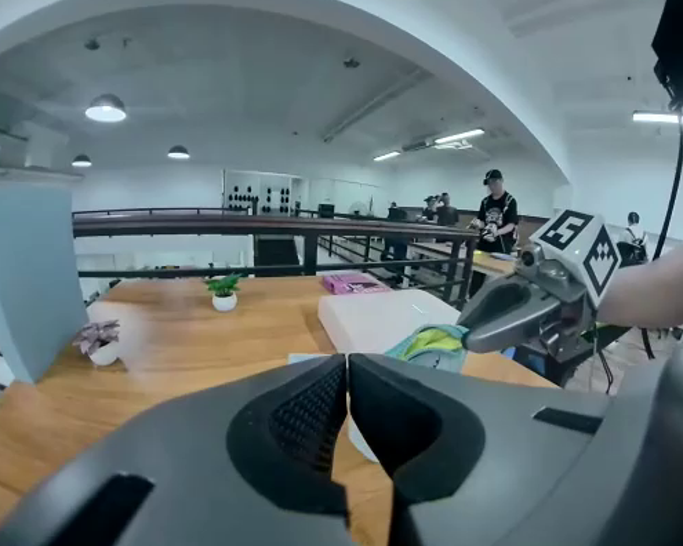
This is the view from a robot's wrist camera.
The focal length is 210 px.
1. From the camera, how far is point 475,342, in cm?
17.7 centimetres
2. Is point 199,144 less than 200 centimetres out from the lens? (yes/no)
no
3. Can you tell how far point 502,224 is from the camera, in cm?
199.6 centimetres
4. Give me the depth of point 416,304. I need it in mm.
526 millimetres
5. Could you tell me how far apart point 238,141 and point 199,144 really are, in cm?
111.2 centimetres
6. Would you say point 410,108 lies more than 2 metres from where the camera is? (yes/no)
yes
